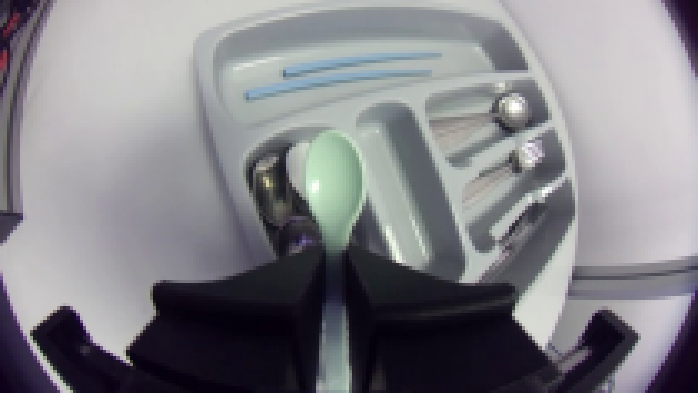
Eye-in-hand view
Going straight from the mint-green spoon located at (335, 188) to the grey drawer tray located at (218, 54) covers 4.7 inches.
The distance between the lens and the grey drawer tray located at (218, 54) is 5.2 inches.
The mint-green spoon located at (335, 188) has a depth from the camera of 3.8 inches.
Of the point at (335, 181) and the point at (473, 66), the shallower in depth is the point at (335, 181).
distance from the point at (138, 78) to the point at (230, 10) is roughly 3.9 inches
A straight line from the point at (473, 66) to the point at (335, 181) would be 10.8 inches long.
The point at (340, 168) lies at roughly 3.9 inches from the camera.
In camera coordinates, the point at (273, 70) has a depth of 6.6 inches.
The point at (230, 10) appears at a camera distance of 6.5 inches.
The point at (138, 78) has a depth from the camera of 5.3 inches.
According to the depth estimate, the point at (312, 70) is 6.9 inches from the camera.
